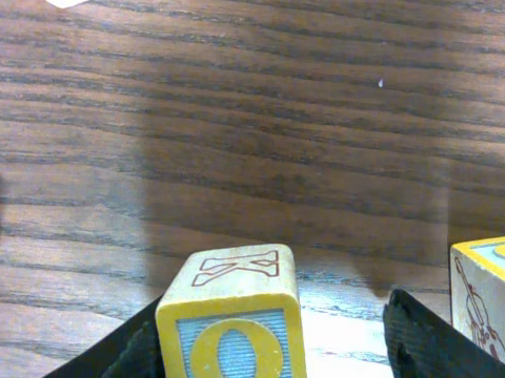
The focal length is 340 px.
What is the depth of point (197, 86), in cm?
9.1
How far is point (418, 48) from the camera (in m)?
0.09
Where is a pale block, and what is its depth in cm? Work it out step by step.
Position in the image: (229, 309)
Edge pixels: (156, 324), (299, 308)
Span in the image = sqrt((299 - 156)^2 + (324 - 308)^2) = 144 px
Actual span: about 2.9 cm
Depth = focal length * actual span / span in the image = 340 * 2.9 / 144 = 6.8 cm
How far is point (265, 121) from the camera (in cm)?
9.3
